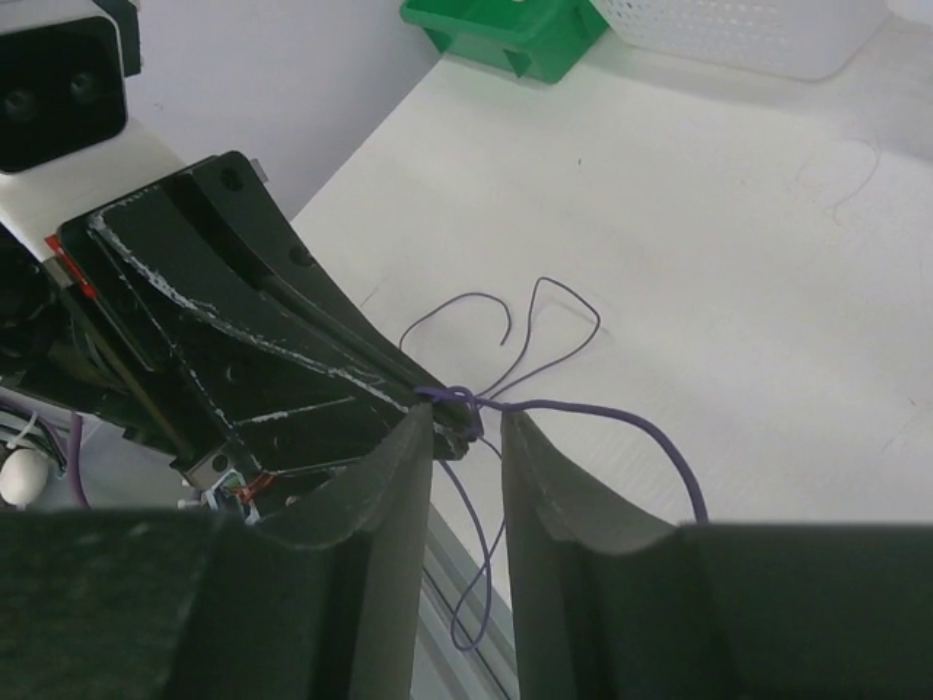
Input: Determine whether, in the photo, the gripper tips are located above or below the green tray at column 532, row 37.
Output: The gripper tips appear below the green tray at column 532, row 37 in the photo.
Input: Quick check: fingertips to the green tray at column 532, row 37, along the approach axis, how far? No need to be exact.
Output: 43 centimeters from the fingertips.
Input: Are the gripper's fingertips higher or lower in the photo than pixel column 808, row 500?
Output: In the photo, the gripper's fingertips appear higher than pixel column 808, row 500.
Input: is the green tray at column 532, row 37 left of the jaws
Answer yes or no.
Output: No.
